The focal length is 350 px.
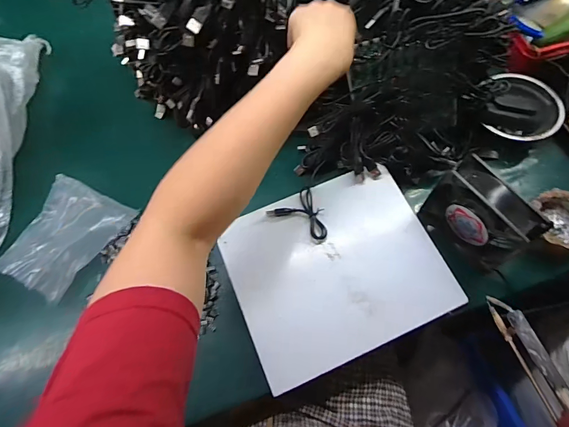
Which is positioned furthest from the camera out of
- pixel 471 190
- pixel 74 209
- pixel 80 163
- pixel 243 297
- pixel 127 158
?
pixel 127 158

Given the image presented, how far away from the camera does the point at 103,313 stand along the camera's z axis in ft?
0.755

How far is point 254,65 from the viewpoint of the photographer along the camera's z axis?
435 mm

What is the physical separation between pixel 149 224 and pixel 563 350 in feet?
2.942

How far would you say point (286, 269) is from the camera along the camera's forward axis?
0.442 metres

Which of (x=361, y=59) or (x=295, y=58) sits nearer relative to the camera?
(x=295, y=58)

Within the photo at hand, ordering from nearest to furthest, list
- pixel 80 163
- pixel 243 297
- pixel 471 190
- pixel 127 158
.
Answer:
pixel 471 190
pixel 243 297
pixel 80 163
pixel 127 158

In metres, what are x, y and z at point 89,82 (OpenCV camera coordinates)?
(-0.387, -0.262, 0.724)

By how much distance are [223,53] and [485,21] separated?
1.001 feet

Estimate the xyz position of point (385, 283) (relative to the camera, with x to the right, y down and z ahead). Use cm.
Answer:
(12.6, 8.7, 43.1)

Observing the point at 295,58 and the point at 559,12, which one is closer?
the point at 295,58

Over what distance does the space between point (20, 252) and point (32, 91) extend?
0.284m

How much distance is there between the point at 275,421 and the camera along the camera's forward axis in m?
0.468

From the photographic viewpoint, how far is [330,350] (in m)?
0.403

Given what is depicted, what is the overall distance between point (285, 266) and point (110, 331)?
0.248 m

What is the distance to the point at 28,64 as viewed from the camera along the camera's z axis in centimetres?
59.3

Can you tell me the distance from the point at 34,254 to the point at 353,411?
0.482m

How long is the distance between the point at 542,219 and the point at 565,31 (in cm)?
39.1

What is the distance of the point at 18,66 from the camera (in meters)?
0.583

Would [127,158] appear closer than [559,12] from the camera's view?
No

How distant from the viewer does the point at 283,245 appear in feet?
1.488

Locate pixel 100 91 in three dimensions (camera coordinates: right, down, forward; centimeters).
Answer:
(-37.4, -25.0, 73.9)

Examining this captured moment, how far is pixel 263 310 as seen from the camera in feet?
1.389
